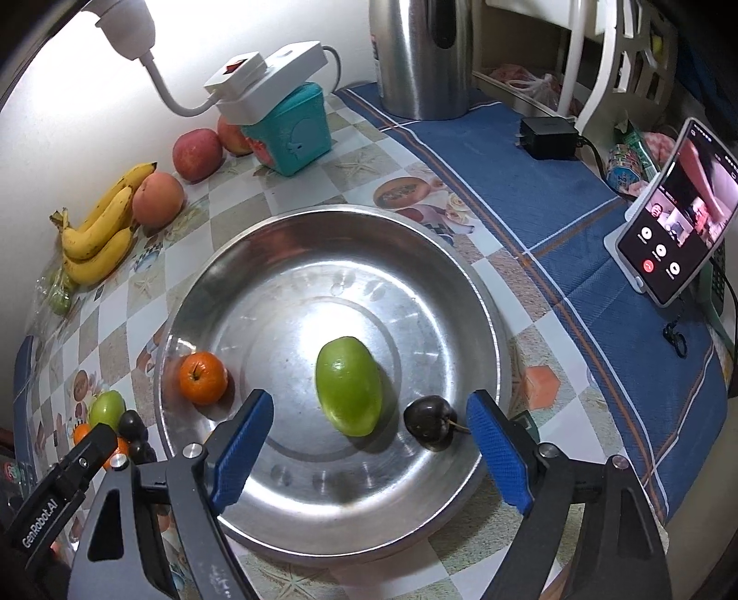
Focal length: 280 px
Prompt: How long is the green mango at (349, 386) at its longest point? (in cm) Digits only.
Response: 5.7

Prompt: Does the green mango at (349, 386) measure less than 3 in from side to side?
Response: Yes.

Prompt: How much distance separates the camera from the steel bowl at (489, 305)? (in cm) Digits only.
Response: 15.1

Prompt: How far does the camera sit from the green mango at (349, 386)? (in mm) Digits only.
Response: 144

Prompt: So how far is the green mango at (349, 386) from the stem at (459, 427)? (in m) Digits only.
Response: 0.068

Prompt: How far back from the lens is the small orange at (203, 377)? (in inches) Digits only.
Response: 6.5

